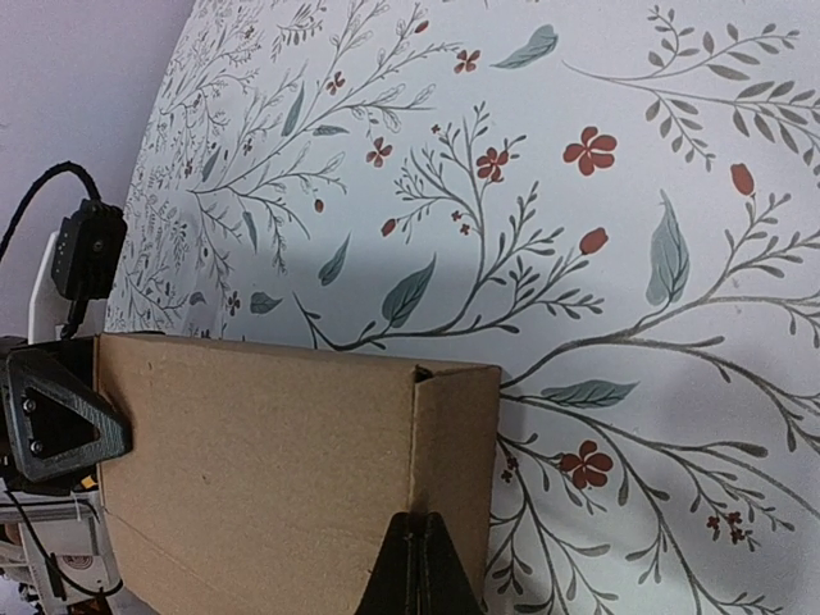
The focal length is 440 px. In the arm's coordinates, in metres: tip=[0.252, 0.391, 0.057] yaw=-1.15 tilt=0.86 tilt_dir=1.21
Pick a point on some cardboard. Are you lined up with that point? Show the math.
Cardboard: pixel (258, 492)
Where the gripper would land if it went straight down: (478, 500)
Offset right in the image ≈ -0.051 m
Offset up in the image ≈ 0.001 m
Image right, in the arm's axes = (cos(yaw), sin(yaw)) = (cos(-1.15), sin(-1.15)) = (0.408, -0.913)
Image up, in the arm's axes = (-sin(yaw), cos(yaw)) = (0.913, 0.408)
Move = offset right · image right + offset up · image up = -0.051 · (0.408, -0.913) + 0.001 · (0.913, 0.408) = (-0.020, 0.047) m
New position = tip + move = (0.252, 0.391) + (-0.020, 0.047) = (0.232, 0.438) m
Length of the move = √((-0.020)² + 0.047²) = 0.051 m
Lined up (within 0.02 m)? 0.051 ≥ 0.02, so no
